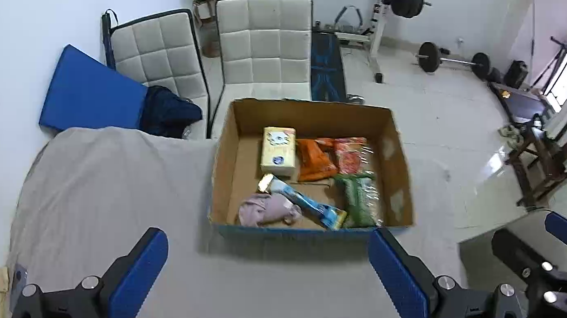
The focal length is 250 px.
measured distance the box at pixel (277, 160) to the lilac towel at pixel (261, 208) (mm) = 102
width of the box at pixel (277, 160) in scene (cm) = 6.5
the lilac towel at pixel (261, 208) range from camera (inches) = 16.8
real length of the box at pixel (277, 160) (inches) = 4.0
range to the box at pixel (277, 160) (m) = 0.481
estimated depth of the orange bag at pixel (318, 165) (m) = 0.489
